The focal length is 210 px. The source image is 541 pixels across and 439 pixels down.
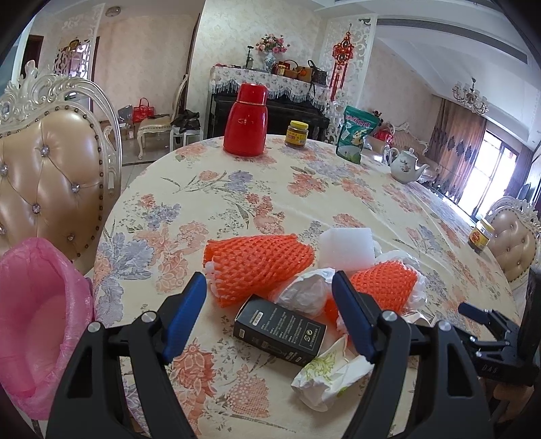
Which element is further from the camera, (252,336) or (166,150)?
(166,150)

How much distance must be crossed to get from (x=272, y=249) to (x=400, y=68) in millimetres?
5006

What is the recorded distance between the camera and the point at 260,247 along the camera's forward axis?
0.221 m

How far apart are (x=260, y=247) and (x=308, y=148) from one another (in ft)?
2.486

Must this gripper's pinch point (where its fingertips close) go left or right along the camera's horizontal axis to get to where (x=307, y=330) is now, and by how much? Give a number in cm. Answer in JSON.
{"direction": "right", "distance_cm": 3.6}

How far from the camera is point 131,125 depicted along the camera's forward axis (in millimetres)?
2752

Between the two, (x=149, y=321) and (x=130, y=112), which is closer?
(x=149, y=321)

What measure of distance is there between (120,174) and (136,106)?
361.0 centimetres

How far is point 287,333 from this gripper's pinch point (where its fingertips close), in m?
0.082

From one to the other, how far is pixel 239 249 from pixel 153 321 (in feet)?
0.469

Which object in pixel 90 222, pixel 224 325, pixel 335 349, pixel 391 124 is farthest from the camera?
pixel 391 124

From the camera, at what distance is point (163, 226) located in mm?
312

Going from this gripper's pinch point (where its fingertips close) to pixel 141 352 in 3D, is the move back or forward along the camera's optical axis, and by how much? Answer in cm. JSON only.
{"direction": "back", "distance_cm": 7.6}

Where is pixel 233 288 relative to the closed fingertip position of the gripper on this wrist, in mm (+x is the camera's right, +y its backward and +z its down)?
(-35, -62, 29)

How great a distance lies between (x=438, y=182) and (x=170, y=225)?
5.566 m

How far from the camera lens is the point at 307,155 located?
0.779m

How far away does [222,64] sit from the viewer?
191.6 centimetres

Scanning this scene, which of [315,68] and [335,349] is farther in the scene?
[315,68]

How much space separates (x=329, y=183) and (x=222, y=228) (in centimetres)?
38.3

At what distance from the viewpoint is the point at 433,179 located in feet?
12.326

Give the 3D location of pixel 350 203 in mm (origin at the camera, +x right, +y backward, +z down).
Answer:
(211, -514, -50)

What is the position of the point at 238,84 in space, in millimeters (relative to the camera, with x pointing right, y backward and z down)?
(-354, -1965, -1556)

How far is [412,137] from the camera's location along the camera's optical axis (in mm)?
3777

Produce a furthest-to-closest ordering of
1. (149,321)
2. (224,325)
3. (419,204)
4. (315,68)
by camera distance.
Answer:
(315,68) → (419,204) → (224,325) → (149,321)

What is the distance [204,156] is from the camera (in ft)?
1.926

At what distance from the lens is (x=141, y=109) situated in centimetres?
269.2

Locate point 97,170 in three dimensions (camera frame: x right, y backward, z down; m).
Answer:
(-0.422, -0.371, -0.128)
